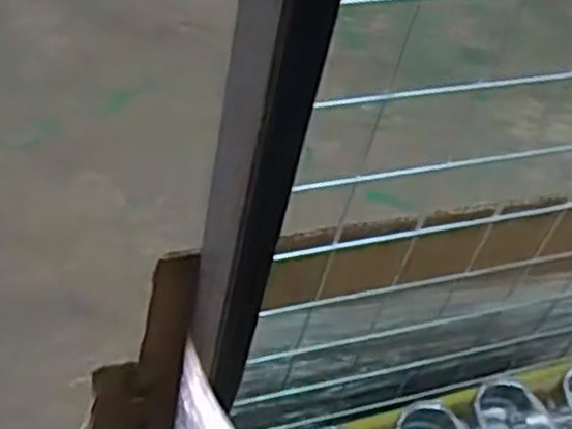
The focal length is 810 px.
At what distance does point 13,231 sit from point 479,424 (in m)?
0.688

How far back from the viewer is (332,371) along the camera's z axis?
659mm

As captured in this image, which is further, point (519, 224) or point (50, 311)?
point (50, 311)

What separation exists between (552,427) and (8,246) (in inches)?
28.21

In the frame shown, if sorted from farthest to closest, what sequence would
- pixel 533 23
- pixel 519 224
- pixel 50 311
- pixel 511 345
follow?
pixel 533 23
pixel 50 311
pixel 511 345
pixel 519 224

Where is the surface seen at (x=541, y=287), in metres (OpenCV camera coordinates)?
(0.202, 0.060, 0.669)

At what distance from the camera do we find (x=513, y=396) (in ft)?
2.314

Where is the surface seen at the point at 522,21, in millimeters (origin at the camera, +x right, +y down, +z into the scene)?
(430, -349, 1599)

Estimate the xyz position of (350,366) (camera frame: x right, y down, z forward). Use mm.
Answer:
(52, 124, 659)

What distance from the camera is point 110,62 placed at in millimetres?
1431

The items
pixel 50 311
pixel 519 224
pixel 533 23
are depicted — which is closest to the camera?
pixel 519 224

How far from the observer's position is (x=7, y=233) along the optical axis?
107.2 cm

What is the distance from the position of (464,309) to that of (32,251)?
0.642 metres

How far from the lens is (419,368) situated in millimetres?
703

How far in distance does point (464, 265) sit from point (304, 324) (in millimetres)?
123

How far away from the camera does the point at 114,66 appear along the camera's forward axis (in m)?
1.425

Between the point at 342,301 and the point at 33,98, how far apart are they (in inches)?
34.83

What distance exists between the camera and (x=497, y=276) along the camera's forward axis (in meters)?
0.625

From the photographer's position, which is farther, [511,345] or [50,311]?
[50,311]

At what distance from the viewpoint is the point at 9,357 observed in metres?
0.969

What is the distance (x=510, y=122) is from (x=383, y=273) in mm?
941

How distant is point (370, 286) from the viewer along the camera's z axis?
22.54 inches
